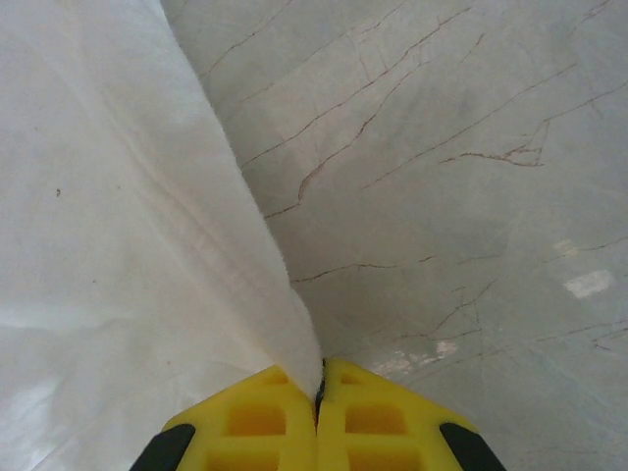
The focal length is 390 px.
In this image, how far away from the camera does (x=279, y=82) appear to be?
9.7 centimetres

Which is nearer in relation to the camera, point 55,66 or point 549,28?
point 549,28

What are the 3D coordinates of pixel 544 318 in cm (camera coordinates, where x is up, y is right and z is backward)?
(-2.0, 5.9, -9.6)

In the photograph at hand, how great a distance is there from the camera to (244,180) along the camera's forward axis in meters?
0.11

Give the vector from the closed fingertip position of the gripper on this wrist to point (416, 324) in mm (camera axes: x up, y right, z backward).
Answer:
(11, 27, -11)

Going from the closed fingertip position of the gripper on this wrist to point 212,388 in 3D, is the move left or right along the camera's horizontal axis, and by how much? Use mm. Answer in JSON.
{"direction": "left", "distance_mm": 32}

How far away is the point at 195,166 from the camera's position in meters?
0.10

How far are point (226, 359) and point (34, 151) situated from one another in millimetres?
88

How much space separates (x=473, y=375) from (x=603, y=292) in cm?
3.8

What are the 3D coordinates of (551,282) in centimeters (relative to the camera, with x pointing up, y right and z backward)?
(-1.1, 5.9, -9.3)

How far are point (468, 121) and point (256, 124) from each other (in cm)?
5.2

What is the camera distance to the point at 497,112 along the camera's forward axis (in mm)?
87

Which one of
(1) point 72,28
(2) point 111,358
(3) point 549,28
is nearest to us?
(3) point 549,28

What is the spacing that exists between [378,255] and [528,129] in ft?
0.15

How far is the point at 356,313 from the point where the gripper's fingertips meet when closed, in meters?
0.02

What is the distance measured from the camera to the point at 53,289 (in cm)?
12.8

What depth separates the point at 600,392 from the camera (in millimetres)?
97

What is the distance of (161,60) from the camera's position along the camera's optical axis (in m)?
0.10

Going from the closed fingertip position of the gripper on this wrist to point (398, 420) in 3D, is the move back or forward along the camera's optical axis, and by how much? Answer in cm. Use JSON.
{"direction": "back", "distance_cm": 2.5}

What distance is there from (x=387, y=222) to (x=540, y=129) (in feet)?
0.13

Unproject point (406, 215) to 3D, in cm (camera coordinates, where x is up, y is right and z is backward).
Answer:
(0.5, 2.5, -9.8)

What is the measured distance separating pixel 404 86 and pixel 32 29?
10.5cm

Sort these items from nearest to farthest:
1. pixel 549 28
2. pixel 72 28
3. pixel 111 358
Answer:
pixel 549 28 → pixel 72 28 → pixel 111 358

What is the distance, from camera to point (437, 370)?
106mm

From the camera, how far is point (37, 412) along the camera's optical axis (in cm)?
14.1

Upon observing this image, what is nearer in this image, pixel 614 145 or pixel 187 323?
pixel 614 145
